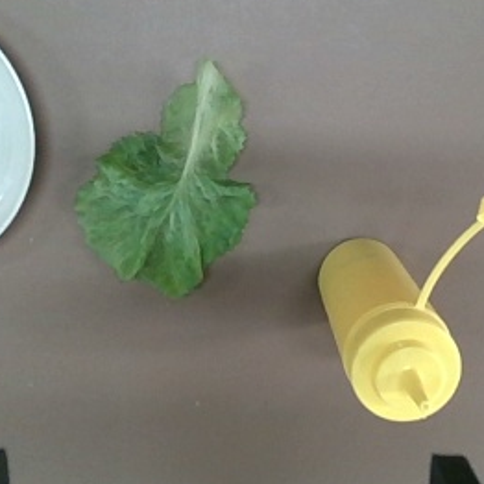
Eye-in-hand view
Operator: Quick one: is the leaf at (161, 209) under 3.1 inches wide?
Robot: Nope
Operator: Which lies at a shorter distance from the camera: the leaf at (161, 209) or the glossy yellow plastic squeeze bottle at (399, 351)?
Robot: The glossy yellow plastic squeeze bottle
